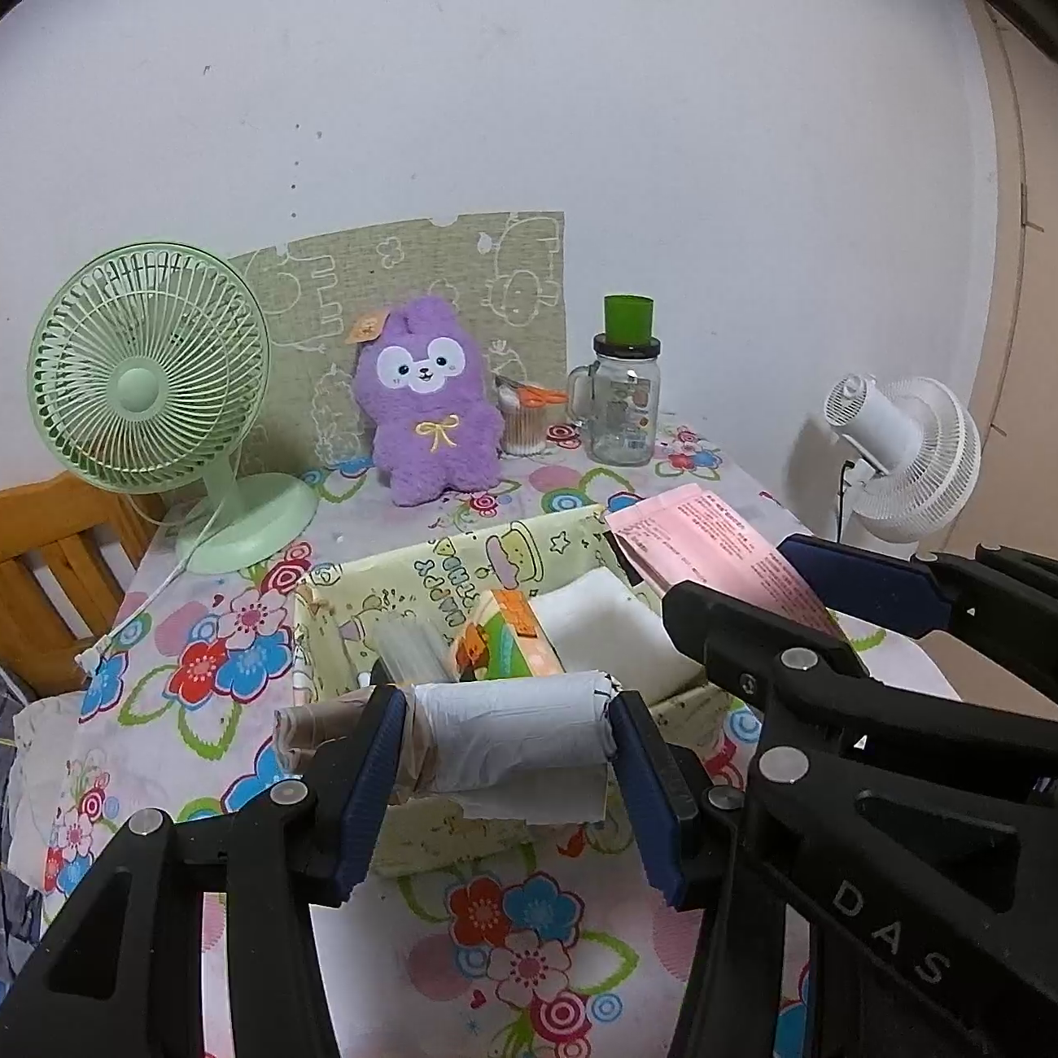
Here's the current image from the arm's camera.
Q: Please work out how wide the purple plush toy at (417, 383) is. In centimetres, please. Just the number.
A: 12.2
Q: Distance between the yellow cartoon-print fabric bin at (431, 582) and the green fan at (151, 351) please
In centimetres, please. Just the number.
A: 27.2
